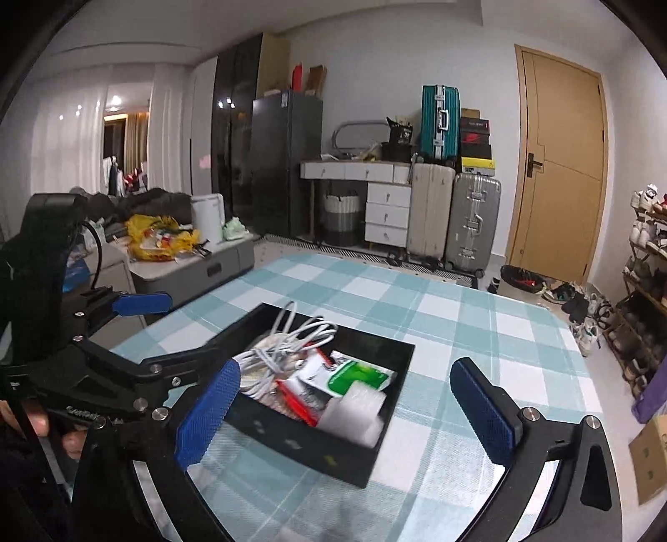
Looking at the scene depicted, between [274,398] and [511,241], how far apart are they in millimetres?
2364

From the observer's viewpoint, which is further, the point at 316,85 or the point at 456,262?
the point at 316,85

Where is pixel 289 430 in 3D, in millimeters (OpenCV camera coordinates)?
(-40, 100, 159)

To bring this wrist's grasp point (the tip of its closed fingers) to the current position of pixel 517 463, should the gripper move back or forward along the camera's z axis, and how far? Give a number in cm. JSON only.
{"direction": "back", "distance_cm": 8.5}

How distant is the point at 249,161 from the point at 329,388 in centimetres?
279.4

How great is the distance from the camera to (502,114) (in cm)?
148.2

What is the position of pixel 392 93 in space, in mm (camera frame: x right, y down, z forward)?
(421, -1796, 1813)

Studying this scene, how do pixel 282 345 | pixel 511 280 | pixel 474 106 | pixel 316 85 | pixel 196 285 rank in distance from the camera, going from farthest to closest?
pixel 316 85 → pixel 474 106 → pixel 511 280 → pixel 196 285 → pixel 282 345

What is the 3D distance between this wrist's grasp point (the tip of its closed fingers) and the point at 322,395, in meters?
0.095

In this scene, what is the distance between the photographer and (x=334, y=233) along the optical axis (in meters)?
2.155

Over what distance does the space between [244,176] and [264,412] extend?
2.879 metres

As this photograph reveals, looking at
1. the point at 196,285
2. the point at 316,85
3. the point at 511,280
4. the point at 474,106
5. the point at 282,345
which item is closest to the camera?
the point at 282,345

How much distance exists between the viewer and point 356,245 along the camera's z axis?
2.208 m

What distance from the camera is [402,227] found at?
189.2cm

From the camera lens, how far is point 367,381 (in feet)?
0.727

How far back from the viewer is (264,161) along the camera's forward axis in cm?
216.0

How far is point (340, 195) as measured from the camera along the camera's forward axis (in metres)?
2.377

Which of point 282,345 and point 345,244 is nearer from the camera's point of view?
point 282,345

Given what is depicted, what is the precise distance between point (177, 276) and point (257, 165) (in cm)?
186.1

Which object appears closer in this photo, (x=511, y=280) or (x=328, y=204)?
(x=511, y=280)

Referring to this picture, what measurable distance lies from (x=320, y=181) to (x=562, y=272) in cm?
247.3

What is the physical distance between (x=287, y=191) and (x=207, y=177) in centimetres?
140.1

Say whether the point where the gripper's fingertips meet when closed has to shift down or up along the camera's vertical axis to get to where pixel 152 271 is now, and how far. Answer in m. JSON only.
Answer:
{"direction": "up", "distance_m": 0.104}

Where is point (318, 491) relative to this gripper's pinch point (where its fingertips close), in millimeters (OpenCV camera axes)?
(-24, 129, 31)

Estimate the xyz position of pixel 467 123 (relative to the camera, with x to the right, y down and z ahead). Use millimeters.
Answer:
(917, -1249, 1468)

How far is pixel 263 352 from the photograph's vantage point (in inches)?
8.57

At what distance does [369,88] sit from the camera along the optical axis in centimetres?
186.9
